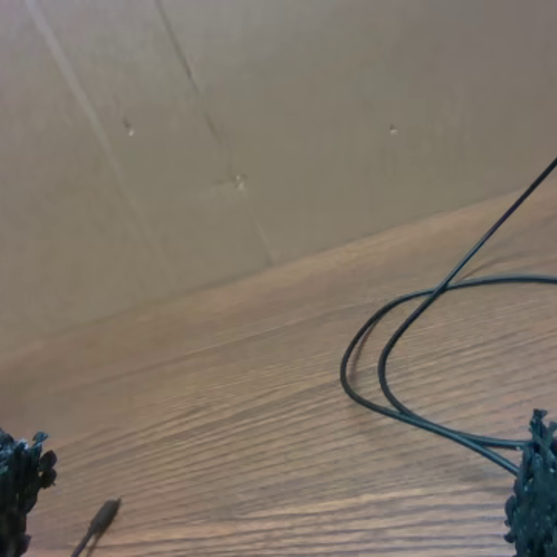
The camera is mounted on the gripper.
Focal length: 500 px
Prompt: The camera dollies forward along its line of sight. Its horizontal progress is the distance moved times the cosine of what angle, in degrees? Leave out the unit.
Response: 24

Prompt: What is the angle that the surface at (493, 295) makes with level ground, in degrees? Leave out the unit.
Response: 0

